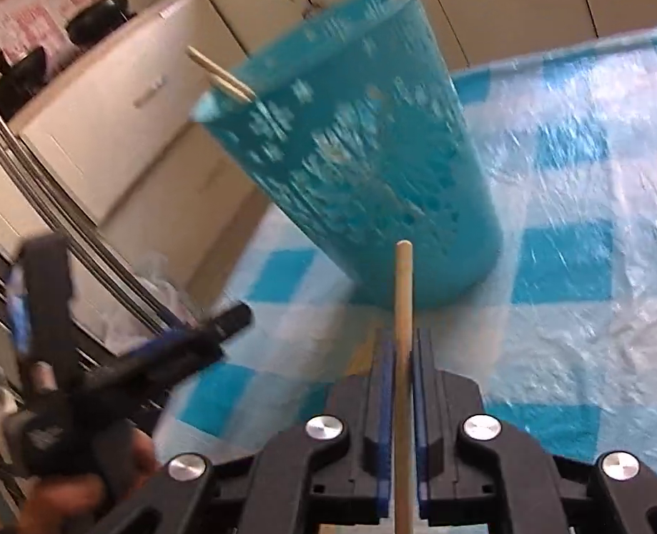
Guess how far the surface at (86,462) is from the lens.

roughly 16.8 cm

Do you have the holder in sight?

yes

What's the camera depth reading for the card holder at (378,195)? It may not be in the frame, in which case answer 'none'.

none

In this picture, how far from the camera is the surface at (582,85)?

roughly 29.8 cm

